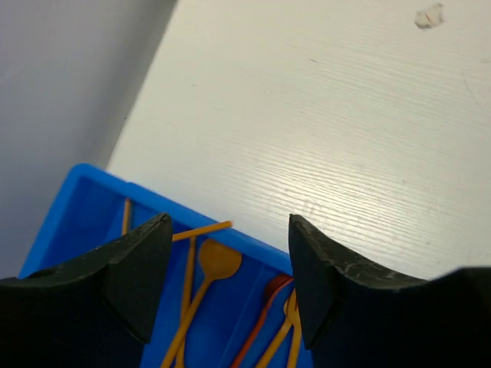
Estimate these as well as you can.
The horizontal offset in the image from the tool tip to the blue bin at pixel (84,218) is 5.3 in to the left.
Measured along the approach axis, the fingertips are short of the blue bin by 2.5 in.
